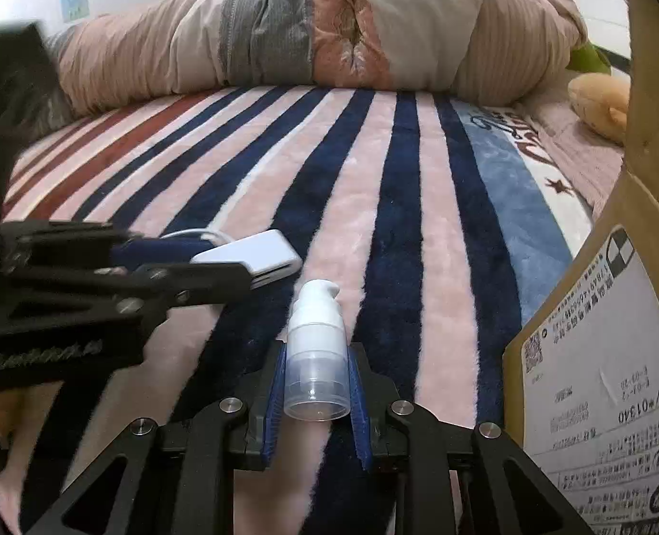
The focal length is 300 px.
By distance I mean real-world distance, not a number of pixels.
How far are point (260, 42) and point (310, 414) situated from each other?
49.4 centimetres

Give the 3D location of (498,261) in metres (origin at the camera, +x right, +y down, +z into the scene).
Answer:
(0.108, -0.004, 0.166)

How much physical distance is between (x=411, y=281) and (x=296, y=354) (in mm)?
80

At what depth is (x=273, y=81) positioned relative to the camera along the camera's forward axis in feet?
1.413

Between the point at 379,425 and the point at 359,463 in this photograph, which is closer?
the point at 379,425

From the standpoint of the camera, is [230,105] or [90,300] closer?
[90,300]

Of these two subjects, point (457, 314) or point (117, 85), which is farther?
point (117, 85)

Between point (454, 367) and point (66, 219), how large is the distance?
1.081 feet

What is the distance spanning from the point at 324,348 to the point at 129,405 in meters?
0.096

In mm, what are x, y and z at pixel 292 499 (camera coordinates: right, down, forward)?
(-12, 86, 83)

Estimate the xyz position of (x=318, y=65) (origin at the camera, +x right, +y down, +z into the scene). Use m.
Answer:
(-0.012, -0.326, 0.393)

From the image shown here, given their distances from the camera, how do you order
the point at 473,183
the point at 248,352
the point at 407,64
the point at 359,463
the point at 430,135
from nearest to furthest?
the point at 359,463 → the point at 248,352 → the point at 473,183 → the point at 430,135 → the point at 407,64

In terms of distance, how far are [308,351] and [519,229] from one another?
0.601 ft

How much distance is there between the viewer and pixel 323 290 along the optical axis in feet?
0.438

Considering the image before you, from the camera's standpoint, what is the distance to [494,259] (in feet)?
0.550

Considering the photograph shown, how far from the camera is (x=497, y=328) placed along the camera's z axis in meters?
0.135

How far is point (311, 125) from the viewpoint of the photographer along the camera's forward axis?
0.306 metres

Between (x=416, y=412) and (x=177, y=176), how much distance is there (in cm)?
25.4

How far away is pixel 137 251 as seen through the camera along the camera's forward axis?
4.82 inches

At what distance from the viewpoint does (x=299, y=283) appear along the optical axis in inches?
6.06

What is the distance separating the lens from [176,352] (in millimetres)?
123

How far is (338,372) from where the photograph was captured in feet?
0.327

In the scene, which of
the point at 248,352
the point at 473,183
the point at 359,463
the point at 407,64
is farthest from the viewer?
the point at 407,64
